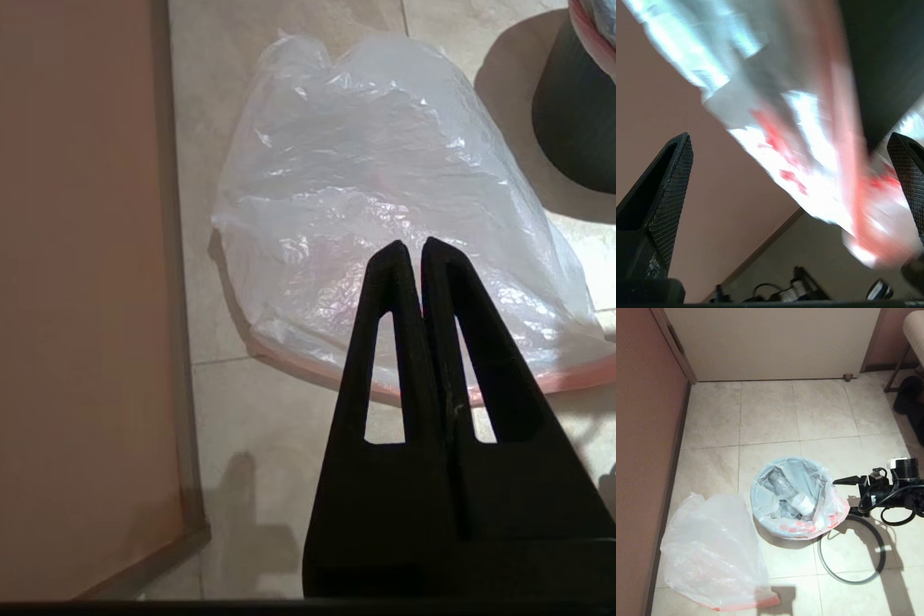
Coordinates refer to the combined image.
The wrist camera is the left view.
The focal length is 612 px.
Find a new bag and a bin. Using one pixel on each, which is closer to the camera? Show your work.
New bag: pixel (371, 178), depth ≈ 56.1 cm
Bin: pixel (594, 141), depth ≈ 62.6 cm
Compare the depths: 56.1 < 62.6
Answer: new bag
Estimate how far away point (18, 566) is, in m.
0.343
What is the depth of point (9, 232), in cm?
35.9
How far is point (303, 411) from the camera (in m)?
0.656
